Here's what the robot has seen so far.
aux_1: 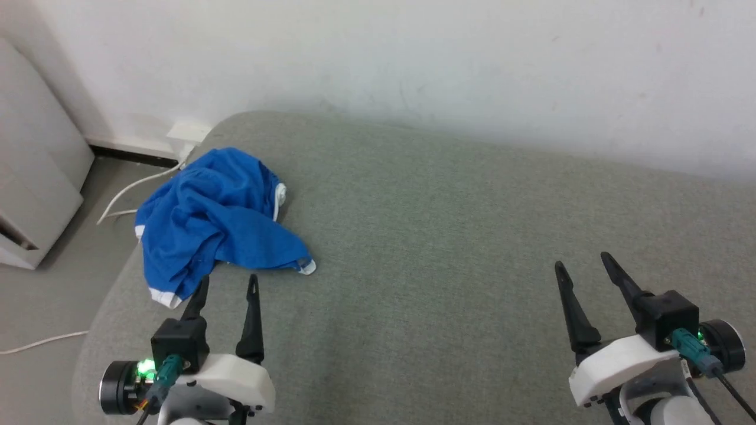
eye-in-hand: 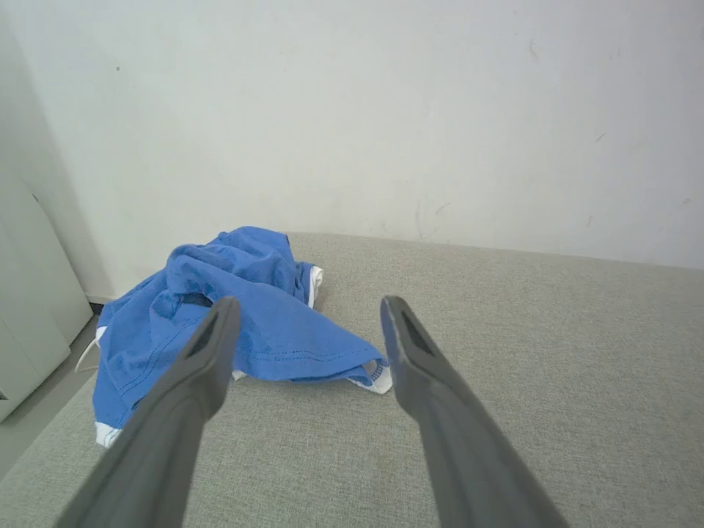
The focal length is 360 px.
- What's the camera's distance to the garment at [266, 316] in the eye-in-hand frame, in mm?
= 262
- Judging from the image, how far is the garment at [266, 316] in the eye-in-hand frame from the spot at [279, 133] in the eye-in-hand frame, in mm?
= 423
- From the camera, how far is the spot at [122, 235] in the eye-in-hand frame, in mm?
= 774
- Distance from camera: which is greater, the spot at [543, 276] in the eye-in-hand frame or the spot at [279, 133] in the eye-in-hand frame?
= spot at [279, 133] in the eye-in-hand frame
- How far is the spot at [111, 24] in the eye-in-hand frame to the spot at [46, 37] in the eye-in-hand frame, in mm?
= 140
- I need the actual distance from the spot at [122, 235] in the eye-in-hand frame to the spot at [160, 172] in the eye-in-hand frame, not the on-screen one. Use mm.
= 210
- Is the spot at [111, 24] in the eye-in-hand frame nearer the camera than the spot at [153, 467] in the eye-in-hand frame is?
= no
